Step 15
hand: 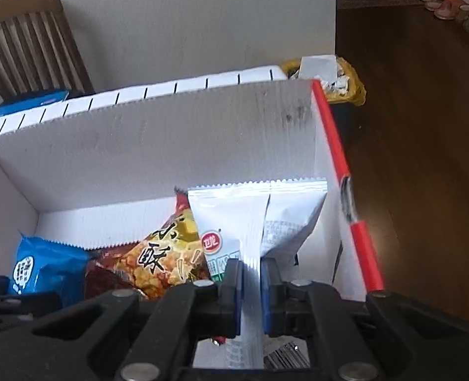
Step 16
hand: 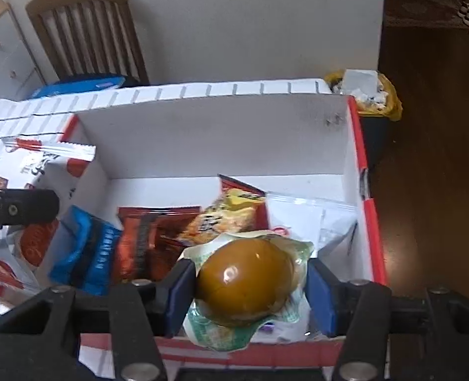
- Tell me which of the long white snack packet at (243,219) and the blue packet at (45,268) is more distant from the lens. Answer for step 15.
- the blue packet
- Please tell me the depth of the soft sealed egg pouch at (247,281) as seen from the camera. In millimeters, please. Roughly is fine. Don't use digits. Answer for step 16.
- one hundred thirty-two millimetres
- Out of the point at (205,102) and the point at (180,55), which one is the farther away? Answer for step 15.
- the point at (180,55)
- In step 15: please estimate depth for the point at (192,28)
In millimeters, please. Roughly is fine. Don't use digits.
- one thousand sixty-nine millimetres
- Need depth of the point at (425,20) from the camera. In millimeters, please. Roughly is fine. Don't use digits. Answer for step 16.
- two thousand one millimetres
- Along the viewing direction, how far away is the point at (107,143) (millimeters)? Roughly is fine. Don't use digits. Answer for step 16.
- three hundred eighty-three millimetres
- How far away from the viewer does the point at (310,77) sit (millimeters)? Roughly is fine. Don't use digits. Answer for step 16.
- one thousand two hundred seventy-three millimetres
